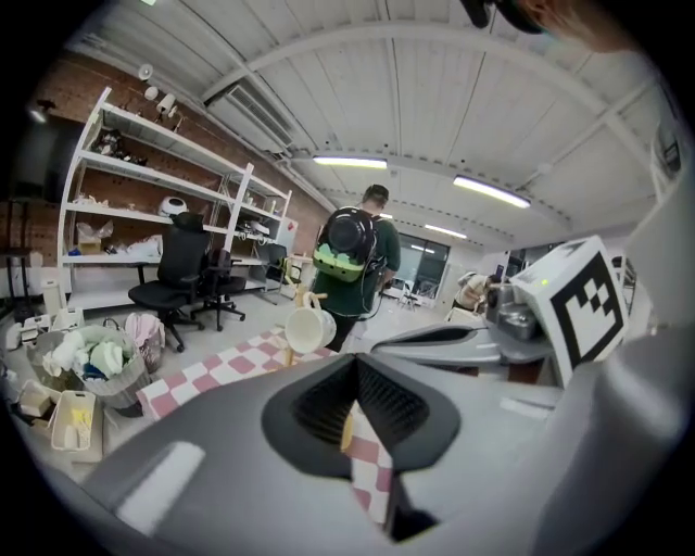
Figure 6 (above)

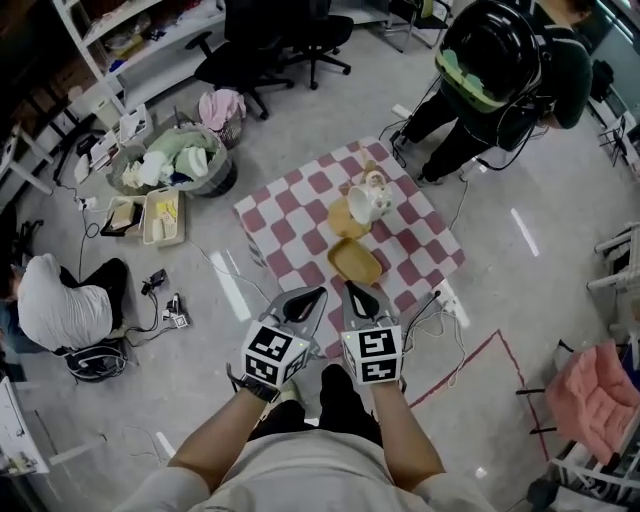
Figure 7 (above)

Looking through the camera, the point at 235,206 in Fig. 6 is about 1.8 m away.
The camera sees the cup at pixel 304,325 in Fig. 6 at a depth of 0.3 m.
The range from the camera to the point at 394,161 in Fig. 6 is 2.1 m.
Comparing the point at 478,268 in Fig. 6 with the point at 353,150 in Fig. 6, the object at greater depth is the point at 478,268 in Fig. 6.
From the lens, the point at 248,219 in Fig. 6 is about 2.5 m away.
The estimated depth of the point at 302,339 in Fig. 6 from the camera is 0.3 m.
